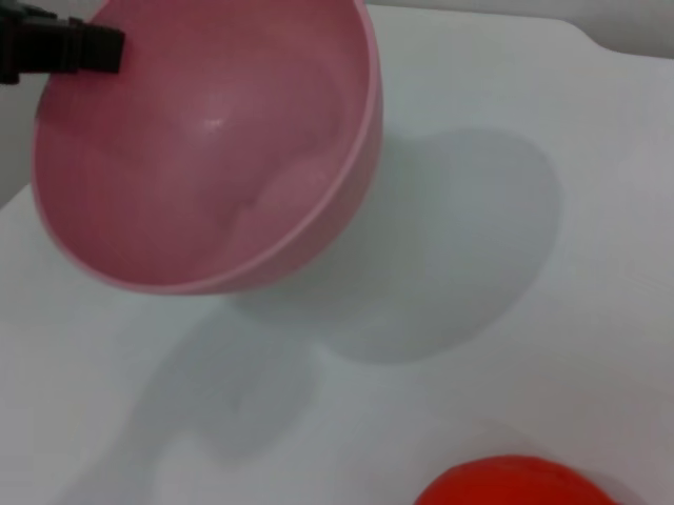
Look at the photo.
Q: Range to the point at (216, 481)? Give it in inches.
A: 11.9 inches
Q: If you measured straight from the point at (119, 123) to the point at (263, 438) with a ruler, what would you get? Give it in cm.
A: 16.7 centimeters
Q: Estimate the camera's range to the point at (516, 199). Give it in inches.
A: 13.0 inches
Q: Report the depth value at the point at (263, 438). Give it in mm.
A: 305 millimeters
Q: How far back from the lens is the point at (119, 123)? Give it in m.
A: 0.311 meters
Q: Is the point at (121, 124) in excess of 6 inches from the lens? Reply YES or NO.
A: YES
